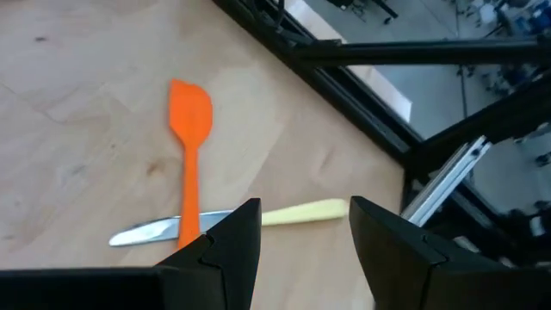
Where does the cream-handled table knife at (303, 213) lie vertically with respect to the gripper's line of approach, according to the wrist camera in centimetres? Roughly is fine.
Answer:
Aligning the fingers with the cream-handled table knife at (303, 213), as seen in the wrist camera, takes a vertical move of 8cm down.
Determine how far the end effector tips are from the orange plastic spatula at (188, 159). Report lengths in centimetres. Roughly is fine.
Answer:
The gap between the jaw tips and the orange plastic spatula at (188, 159) is about 15cm.
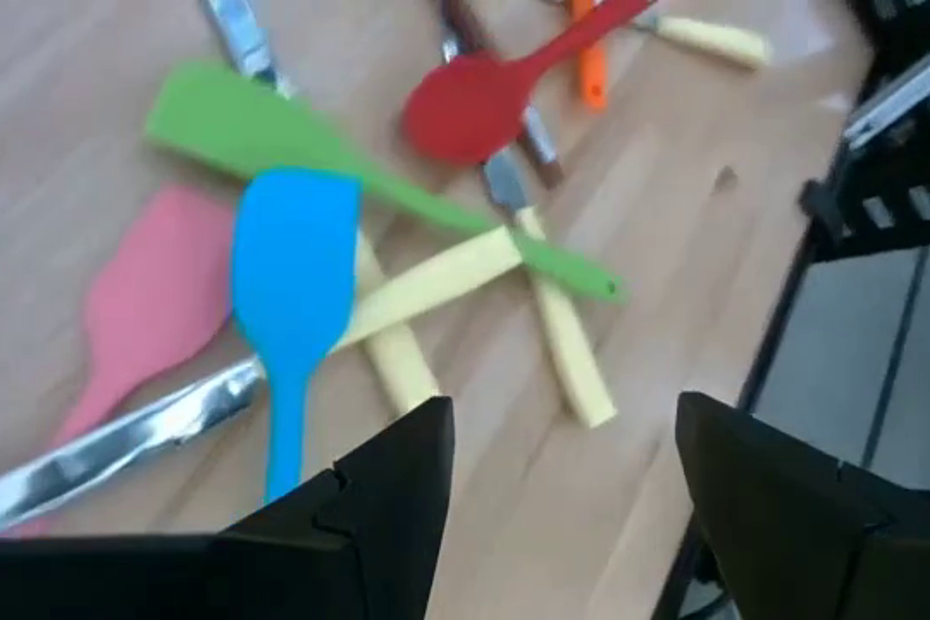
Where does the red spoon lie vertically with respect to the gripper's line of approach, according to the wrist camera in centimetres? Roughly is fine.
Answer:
Aligning the fingers with the red spoon, as seen in the wrist camera, takes a vertical move of 6cm up.
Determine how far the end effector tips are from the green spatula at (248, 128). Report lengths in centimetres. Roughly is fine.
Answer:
The gap between the jaw tips and the green spatula at (248, 128) is about 16cm.
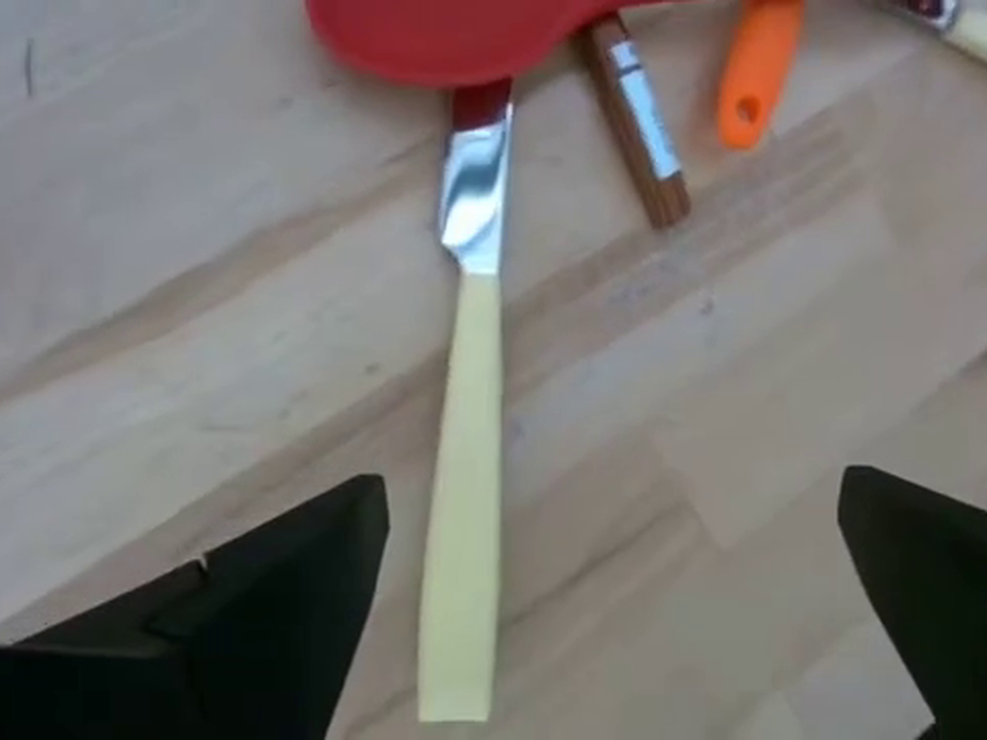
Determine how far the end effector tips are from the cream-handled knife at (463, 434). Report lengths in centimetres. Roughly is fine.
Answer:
The gap between the jaw tips and the cream-handled knife at (463, 434) is about 6cm.
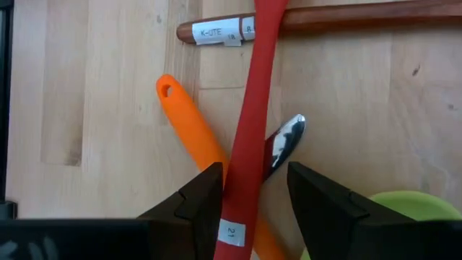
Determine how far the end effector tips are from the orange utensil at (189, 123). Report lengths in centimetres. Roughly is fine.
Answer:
The gap between the jaw tips and the orange utensil at (189, 123) is about 5cm.
